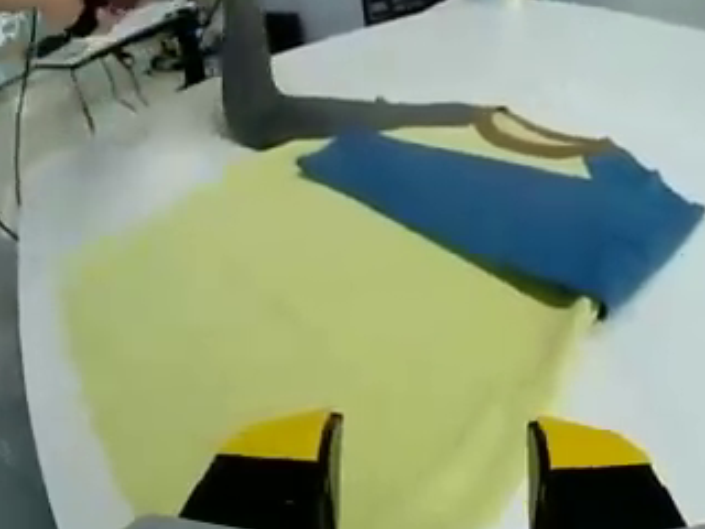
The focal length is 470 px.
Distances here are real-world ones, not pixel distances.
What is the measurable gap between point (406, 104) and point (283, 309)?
310 mm

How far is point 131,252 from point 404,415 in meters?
0.265

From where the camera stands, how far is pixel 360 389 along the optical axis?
23.0 centimetres

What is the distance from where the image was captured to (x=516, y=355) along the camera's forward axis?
22.5 centimetres

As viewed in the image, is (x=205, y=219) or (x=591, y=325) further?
(x=205, y=219)

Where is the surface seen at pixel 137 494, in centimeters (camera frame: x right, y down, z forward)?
(-11.0, 11.6, 19.6)

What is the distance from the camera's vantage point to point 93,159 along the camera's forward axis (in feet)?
1.781

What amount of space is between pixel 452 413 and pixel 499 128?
0.962 ft

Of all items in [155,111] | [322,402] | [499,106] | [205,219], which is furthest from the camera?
[155,111]

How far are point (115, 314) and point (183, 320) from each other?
0.062 meters

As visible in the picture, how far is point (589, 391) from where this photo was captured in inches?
7.88

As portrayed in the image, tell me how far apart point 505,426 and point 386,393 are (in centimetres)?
6.0

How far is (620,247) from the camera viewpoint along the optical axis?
257mm

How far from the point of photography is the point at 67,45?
73.6cm

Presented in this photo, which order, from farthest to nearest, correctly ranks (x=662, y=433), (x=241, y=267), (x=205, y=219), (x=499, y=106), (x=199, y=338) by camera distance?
(x=499, y=106)
(x=205, y=219)
(x=241, y=267)
(x=199, y=338)
(x=662, y=433)

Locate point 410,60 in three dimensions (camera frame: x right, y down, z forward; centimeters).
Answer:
(8.1, -29.9, 63.9)

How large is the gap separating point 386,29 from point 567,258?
722 millimetres

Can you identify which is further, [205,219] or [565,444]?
[205,219]

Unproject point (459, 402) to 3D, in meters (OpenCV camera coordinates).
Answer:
(0.049, 0.067, 0.213)

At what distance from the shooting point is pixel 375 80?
1.917ft

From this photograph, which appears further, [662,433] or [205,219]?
[205,219]

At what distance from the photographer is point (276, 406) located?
23.0 cm

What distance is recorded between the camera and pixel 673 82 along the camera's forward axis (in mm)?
473
